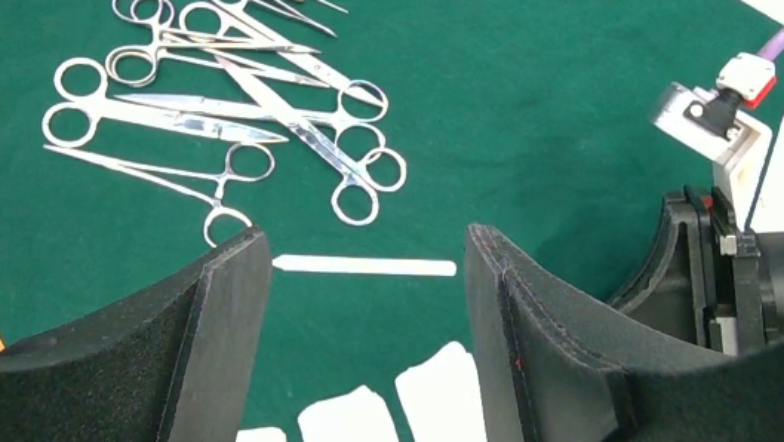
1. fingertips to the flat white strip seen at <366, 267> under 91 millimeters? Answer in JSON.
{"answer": false}
